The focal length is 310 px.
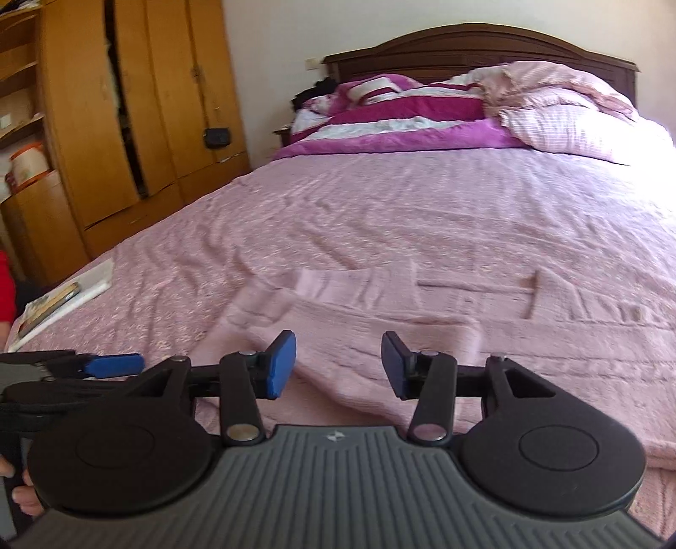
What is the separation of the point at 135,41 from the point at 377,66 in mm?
1699

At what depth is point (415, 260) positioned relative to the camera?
381 mm

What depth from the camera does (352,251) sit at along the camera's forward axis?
43.1 centimetres

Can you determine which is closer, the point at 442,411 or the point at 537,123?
the point at 442,411

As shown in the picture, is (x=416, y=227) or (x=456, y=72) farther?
(x=456, y=72)

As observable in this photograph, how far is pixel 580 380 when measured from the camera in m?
0.172

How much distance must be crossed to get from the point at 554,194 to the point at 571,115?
59.8 centimetres

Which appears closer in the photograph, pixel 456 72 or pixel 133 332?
pixel 133 332

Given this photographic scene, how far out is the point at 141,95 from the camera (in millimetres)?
1599

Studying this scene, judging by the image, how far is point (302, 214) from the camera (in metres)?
0.623

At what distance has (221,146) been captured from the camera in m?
2.358

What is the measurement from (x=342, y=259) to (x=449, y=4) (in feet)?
6.770

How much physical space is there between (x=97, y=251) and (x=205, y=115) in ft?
4.458

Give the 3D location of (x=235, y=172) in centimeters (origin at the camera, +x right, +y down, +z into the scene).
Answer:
(-89.0, -81.1, 260.2)

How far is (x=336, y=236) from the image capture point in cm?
48.1

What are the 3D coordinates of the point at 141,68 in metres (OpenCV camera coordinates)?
(-1.332, -1.334, 1.534)

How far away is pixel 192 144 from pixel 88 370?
239.7 centimetres

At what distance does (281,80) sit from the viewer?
221.0 centimetres

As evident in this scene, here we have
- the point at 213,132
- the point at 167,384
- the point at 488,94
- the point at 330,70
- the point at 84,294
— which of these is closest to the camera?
the point at 167,384

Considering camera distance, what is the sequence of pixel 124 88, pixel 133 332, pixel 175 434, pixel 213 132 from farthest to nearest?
pixel 213 132
pixel 124 88
pixel 133 332
pixel 175 434

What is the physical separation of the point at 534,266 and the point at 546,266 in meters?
0.016

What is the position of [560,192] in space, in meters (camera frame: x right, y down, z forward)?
(0.490, -0.159, 0.557)

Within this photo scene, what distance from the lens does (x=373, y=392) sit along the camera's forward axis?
0.671 feet
